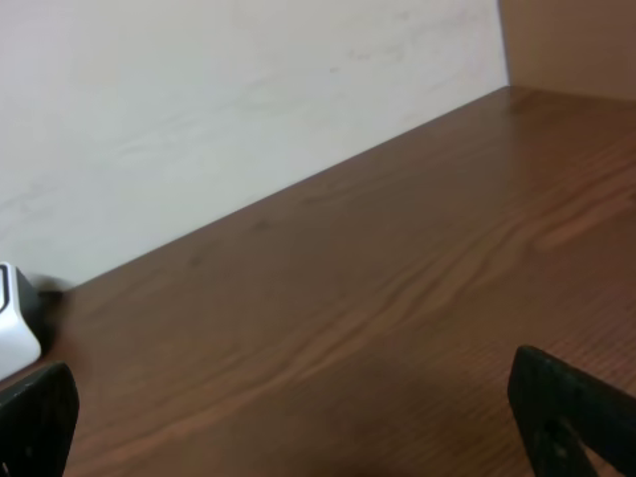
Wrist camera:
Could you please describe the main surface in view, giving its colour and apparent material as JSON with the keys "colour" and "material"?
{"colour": "brown", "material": "wood or wood-look"}
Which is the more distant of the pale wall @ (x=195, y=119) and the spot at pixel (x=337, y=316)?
the pale wall @ (x=195, y=119)
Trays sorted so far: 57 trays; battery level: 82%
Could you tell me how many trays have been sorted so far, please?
57 trays
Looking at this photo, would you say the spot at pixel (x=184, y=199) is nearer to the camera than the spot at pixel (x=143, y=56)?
no
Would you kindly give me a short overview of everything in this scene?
A mostly bare brown surface with a wood-like grain stretches across the view, with a pale wall behind it. At the left edge, a white object with a dark marking is partly in view, with something dark beside it. Two black gripper fingers show at the lower left and lower right.
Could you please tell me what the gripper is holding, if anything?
Nothing that can be seen.
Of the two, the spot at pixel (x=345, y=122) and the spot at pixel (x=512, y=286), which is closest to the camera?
the spot at pixel (x=512, y=286)
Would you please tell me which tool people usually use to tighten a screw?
A screwdriver
